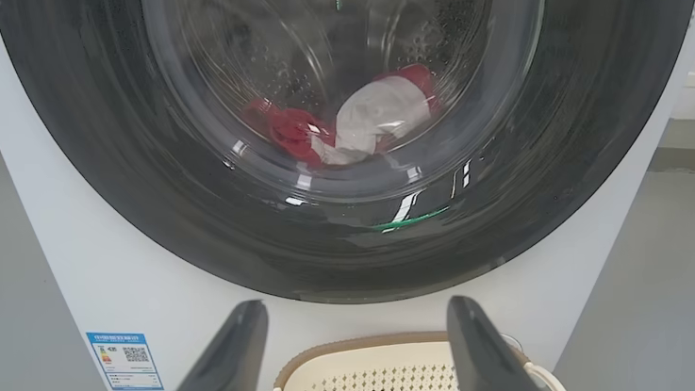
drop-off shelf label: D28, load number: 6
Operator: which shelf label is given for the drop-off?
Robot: the drop-off shelf label is D28.
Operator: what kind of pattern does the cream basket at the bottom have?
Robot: it's dotted with lots of small holes.
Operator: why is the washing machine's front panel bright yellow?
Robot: it isn't yellow, it's white.
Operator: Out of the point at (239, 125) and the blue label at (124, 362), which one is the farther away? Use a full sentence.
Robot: Between the point at (239, 125) and the blue label at (124, 362), the greater distance from the camera belongs to the blue label at (124, 362).
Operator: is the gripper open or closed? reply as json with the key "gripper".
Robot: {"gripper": "open"}
